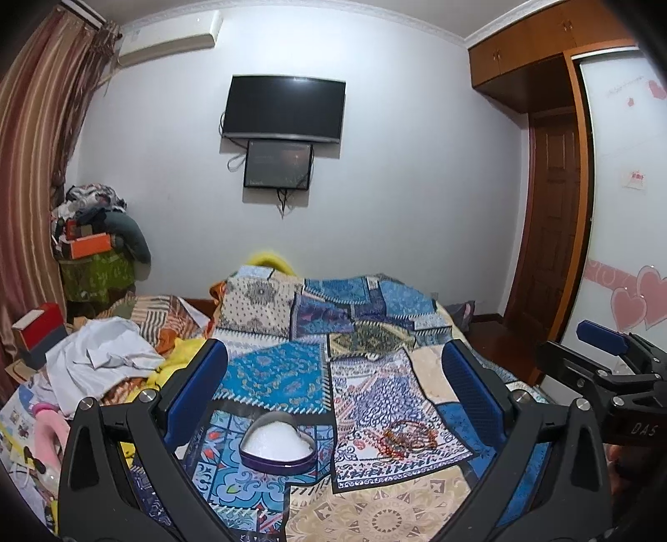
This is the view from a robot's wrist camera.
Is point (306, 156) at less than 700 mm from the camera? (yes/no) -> no
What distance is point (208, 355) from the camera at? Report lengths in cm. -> 9.4 cm
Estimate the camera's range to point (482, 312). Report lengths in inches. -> 82.7 in
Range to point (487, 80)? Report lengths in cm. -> 130.3 cm
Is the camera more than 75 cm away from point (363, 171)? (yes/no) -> yes
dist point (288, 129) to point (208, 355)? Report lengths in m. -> 1.561 m
